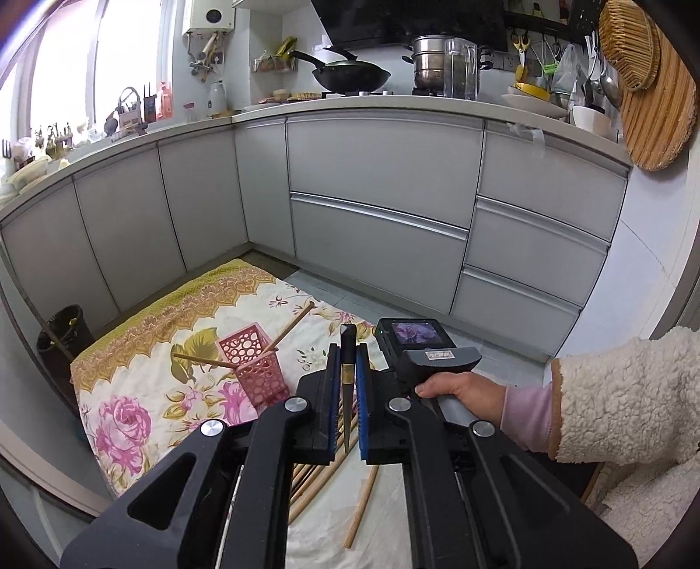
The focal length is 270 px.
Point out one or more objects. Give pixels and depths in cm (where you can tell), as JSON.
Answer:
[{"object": "wok", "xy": [350, 72], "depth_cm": 82.7}, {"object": "black chopstick", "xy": [348, 385]}, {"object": "pink perforated holder", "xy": [256, 363], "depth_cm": 35.5}, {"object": "black bin", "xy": [64, 333]}]

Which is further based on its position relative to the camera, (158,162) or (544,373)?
(158,162)

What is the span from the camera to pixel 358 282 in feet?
3.708

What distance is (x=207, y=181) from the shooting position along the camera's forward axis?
3.562 ft

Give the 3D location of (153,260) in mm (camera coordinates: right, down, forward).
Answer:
(-888, -115, 981)

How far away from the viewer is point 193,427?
1.119 feet

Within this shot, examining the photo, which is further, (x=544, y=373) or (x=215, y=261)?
(x=215, y=261)

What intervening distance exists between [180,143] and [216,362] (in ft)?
3.440

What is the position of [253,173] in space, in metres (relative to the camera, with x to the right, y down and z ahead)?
(-0.461, -0.537, 1.151)

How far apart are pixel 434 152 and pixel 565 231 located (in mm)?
432

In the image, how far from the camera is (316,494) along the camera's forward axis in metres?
0.275

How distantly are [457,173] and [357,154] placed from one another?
337 millimetres

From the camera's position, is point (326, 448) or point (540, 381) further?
point (540, 381)

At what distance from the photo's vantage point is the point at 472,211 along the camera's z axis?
69.5 cm

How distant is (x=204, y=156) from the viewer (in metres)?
1.019

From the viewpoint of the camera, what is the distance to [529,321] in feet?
2.391

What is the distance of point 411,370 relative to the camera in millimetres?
232

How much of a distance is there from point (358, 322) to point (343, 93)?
0.984m
